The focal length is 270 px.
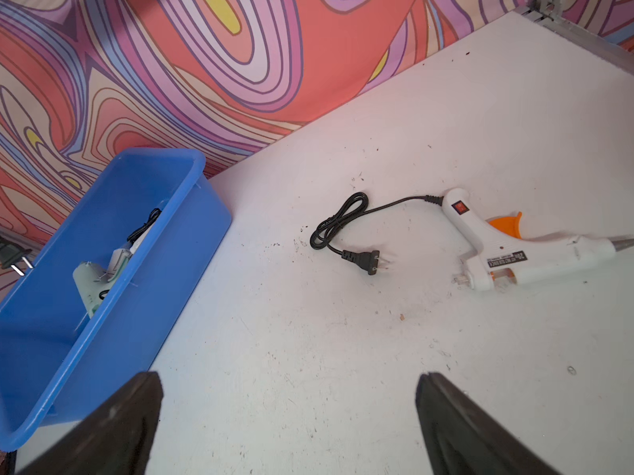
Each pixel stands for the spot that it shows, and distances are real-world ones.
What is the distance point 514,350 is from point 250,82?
0.527 m

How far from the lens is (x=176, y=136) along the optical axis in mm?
534

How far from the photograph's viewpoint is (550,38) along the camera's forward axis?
15.95 inches

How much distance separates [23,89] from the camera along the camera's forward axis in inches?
16.56

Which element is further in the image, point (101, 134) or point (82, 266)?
point (101, 134)

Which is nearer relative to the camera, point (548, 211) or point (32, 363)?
point (548, 211)

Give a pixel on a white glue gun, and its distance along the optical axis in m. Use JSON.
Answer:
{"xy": [535, 254], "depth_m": 0.262}

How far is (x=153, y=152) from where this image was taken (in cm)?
45.1

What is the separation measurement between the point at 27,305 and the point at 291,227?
0.504m

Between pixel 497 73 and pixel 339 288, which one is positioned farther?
pixel 497 73

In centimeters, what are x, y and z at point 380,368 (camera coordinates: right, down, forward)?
(6.3, 12.5, 27.9)

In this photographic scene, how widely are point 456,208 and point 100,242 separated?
0.639m

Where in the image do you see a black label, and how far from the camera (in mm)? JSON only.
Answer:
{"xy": [507, 259], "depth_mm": 268}

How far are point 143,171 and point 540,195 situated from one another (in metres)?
0.656

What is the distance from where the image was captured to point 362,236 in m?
0.362

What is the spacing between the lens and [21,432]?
249mm

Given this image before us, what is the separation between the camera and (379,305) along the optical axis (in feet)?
1.020

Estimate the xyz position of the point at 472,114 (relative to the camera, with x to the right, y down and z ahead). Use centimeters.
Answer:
(21.4, -16.0, 39.1)

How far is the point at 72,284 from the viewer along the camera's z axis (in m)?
0.486
